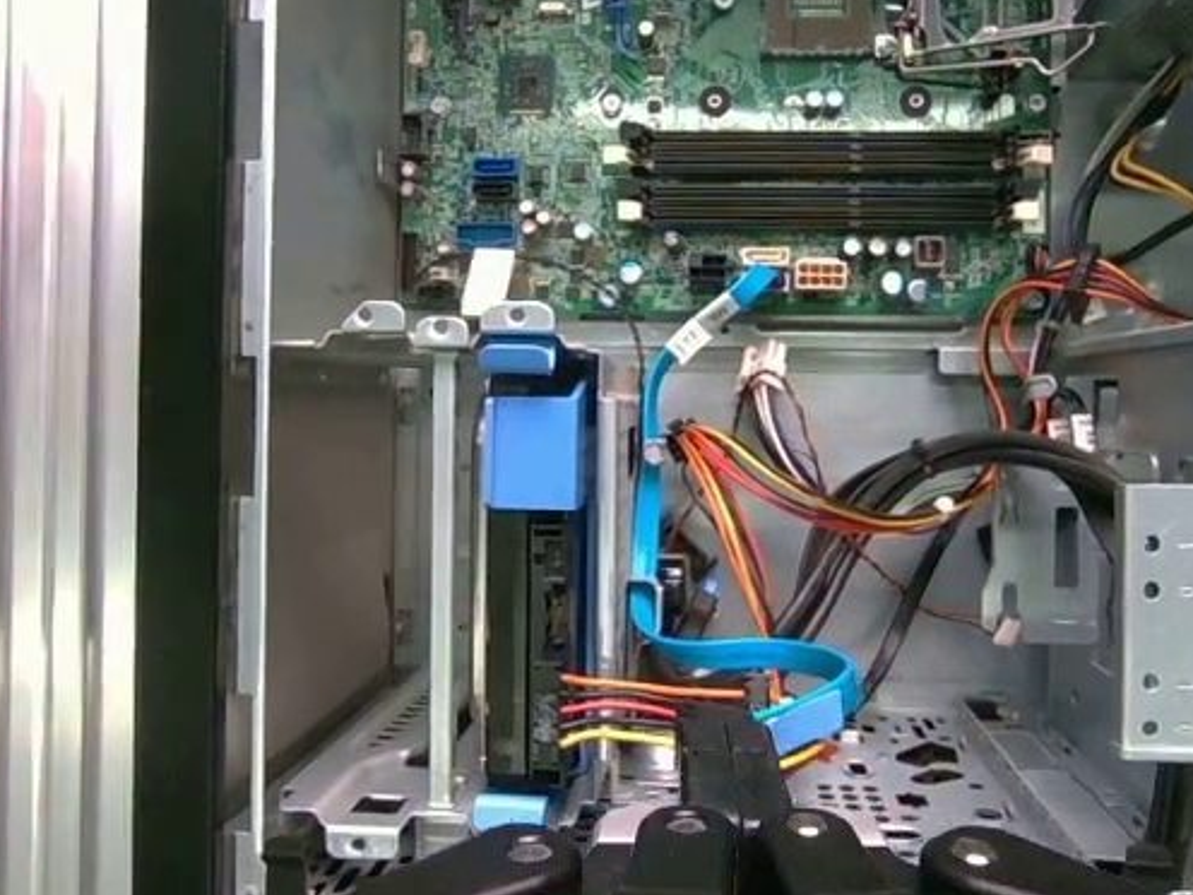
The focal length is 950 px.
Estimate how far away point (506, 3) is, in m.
0.364
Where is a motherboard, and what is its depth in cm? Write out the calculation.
Location: (725, 37)
Edge pixels: (405, 58), (1064, 58)
Apparent span = 1064 − 405 = 659 px
Actual span ≈ 24.3 cm
Distance = focal length × actual span / apparent span = 950 × 24.3 / 659 = 35.0 cm
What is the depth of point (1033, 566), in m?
0.309
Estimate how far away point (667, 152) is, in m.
0.355
